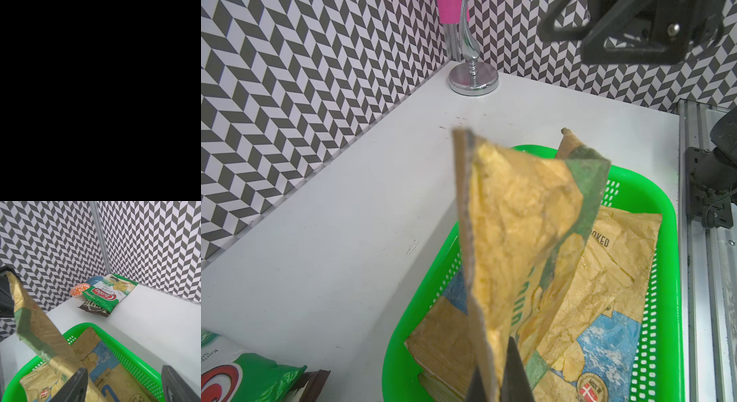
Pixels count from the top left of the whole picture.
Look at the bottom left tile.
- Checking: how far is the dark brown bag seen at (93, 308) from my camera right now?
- 21.6 inches
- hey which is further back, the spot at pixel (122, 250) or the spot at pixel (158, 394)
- the spot at pixel (122, 250)
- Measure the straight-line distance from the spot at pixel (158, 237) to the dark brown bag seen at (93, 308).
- 16.1 inches
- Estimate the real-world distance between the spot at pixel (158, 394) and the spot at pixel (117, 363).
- 4.2 inches
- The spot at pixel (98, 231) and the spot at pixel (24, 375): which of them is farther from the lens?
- the spot at pixel (98, 231)
